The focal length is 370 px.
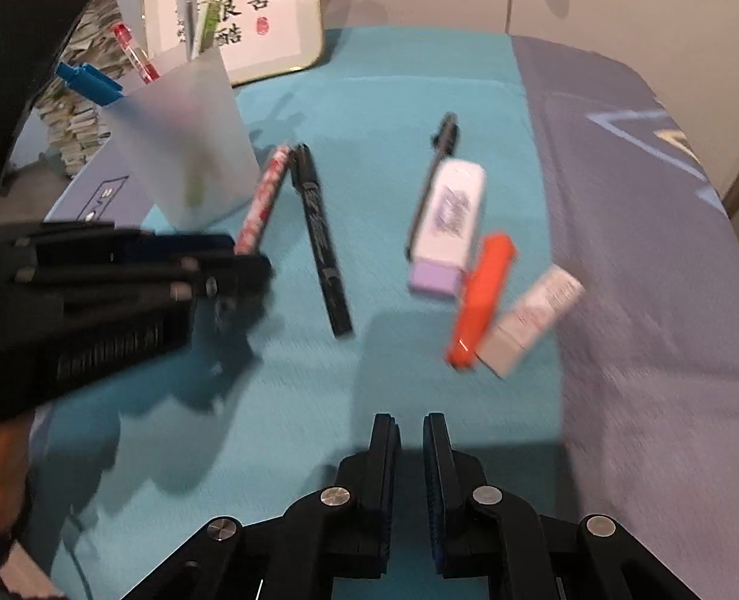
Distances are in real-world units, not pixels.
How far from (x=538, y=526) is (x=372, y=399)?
8.2 centimetres

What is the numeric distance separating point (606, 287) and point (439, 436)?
111 mm

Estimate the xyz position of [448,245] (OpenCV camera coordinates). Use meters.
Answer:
(0.033, -0.023, 0.152)

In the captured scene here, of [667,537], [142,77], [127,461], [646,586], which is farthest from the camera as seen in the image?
[142,77]

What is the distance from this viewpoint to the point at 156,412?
0.462 ft

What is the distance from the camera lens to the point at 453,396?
13.0cm

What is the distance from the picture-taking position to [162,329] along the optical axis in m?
0.092

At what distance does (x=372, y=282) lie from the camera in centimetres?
16.3

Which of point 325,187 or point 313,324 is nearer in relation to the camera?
point 313,324

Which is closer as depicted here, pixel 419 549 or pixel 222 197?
pixel 419 549

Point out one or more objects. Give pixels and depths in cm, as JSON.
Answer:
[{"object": "frosted pen cup", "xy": [182, 140], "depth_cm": 15.3}, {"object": "teal mat", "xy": [290, 429], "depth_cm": 13.1}, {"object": "black marker", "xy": [321, 237], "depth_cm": 17.4}, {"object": "pink patterned pen", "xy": [263, 201], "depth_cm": 19.2}]

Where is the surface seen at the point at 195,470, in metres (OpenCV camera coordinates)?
(-0.071, 0.066, 0.125)

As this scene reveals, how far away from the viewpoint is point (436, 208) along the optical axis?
16.2cm

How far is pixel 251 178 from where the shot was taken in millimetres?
200

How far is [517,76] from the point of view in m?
0.268

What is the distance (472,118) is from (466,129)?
0.018 metres

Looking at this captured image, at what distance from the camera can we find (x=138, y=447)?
0.132 meters

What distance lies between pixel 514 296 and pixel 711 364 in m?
0.107
